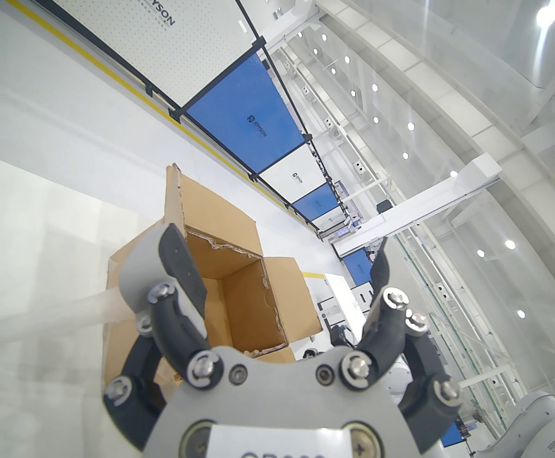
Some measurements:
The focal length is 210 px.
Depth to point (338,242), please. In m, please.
5.943
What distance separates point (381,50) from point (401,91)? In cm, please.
123.3
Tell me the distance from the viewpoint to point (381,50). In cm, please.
528.2
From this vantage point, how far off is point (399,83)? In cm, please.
556.7
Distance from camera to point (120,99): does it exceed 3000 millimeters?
no
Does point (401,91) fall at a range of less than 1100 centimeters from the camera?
yes
